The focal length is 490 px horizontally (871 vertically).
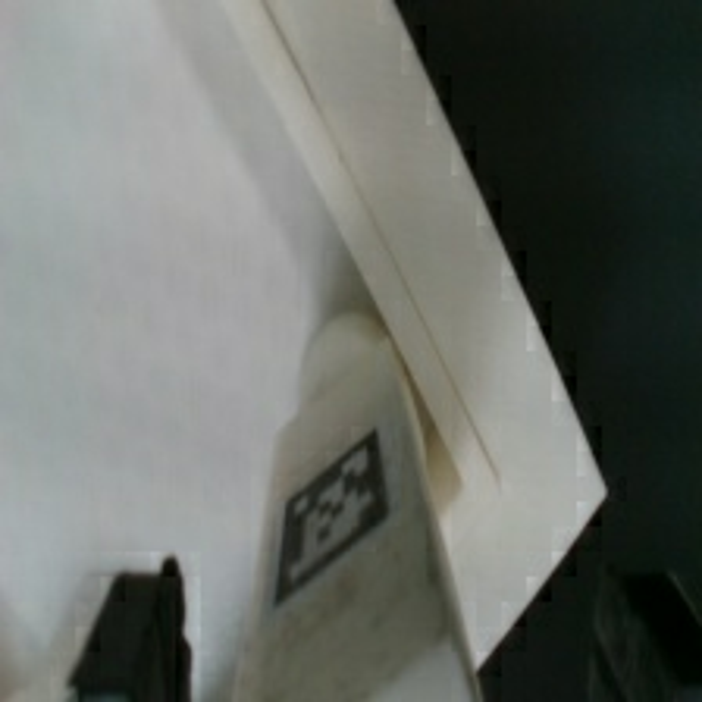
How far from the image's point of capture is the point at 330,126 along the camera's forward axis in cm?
10.9

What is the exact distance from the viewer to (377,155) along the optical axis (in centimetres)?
11.1

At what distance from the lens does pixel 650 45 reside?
137 millimetres

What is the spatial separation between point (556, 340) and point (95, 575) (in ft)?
0.478

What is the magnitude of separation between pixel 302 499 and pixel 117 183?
0.077 meters

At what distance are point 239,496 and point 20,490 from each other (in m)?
0.064

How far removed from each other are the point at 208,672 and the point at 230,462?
0.138 feet

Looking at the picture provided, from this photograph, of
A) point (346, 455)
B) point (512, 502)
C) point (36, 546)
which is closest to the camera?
point (346, 455)

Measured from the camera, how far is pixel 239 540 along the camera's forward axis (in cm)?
15.3

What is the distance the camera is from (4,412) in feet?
0.465

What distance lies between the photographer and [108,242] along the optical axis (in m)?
0.136

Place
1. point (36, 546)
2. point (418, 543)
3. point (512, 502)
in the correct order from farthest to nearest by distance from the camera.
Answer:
point (36, 546) → point (512, 502) → point (418, 543)

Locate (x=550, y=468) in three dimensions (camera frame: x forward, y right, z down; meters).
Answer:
(0.126, 0.049, 0.018)

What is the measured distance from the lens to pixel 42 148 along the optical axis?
13.1 centimetres

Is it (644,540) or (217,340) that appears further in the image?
(644,540)

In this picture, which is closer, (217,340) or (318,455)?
(318,455)

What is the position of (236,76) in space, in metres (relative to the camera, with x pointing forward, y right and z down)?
(0.130, -0.031, -0.040)

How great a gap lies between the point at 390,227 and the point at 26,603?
13.0 cm

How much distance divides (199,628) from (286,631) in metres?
0.094

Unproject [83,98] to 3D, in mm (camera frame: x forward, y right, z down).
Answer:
(129, -71, -36)

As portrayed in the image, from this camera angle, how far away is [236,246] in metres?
0.138

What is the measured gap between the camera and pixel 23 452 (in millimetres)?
144

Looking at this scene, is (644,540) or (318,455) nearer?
(318,455)
